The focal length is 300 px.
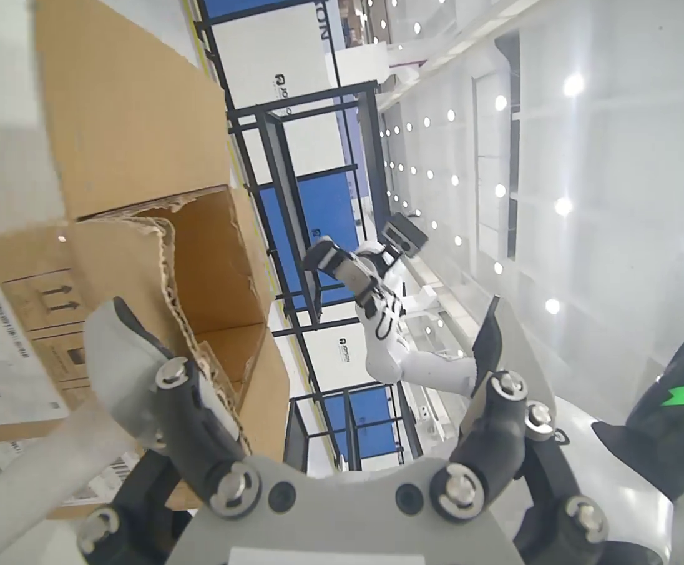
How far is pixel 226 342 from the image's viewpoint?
458 millimetres

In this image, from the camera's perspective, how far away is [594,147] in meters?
3.790

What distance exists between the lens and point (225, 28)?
8.131ft

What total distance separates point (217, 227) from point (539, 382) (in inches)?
17.72

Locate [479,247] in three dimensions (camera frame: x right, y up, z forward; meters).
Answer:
(2.667, 0.683, 5.721)

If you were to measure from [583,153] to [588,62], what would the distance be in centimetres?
111.9

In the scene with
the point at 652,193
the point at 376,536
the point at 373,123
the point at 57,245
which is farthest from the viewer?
the point at 652,193

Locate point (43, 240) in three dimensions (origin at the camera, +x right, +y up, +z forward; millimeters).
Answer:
(-155, 22, 149)

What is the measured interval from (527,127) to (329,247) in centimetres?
544.4

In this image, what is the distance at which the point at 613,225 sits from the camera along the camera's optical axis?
386.2cm

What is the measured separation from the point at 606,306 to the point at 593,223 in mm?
1245

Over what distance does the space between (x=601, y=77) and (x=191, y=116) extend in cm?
528.1

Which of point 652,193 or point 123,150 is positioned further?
point 652,193

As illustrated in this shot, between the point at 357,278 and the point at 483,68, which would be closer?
the point at 357,278

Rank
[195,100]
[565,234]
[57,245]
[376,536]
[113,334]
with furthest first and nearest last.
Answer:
[565,234] > [195,100] > [57,245] > [113,334] > [376,536]

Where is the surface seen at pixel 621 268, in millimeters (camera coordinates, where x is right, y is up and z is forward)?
(3893, 199, 3908)

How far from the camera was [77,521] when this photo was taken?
265 mm

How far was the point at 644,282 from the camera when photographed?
375.2 centimetres

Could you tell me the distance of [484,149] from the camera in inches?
199.51

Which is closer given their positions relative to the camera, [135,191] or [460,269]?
[135,191]

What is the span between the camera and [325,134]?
2.911 m

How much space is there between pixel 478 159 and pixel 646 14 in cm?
269.9

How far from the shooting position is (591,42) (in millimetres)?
3433
